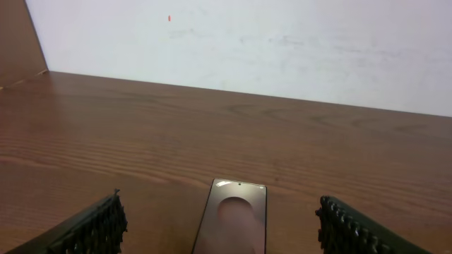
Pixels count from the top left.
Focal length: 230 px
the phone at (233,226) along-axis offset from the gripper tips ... 12.3 cm
